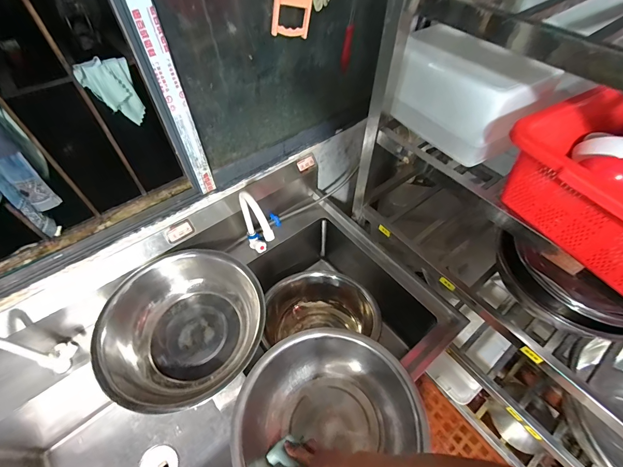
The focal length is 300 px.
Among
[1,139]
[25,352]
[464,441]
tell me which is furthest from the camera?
[464,441]

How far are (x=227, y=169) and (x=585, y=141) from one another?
85.4cm

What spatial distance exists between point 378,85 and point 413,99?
0.308 ft

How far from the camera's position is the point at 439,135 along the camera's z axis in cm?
69.0

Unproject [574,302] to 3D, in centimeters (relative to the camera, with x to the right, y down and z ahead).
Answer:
(59.7, 15.8, 67.8)

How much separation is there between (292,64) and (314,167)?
13.26 inches

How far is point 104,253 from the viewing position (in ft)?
2.558

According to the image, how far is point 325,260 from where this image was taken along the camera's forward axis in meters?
1.272

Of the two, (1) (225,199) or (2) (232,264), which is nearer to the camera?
(2) (232,264)

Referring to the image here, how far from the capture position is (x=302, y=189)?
1.157 m

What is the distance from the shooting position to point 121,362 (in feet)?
2.269

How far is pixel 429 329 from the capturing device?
2.906 feet

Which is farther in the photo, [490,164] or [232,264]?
[490,164]

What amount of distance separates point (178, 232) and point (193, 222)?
0.050 meters

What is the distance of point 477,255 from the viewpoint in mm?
1101

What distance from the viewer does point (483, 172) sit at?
1.104 meters

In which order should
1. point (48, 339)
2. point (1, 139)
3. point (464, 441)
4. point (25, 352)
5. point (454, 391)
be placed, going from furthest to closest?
point (464, 441) > point (454, 391) > point (48, 339) > point (25, 352) > point (1, 139)

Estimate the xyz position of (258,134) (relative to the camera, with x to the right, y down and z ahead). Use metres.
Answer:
(-0.155, -0.292, 0.885)

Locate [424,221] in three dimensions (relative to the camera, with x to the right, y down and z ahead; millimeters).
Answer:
(439, -48, 1168)

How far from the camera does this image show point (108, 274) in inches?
33.68

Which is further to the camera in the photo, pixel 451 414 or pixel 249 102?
pixel 451 414

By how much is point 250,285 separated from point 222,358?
0.207 meters

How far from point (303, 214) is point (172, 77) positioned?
0.578 m
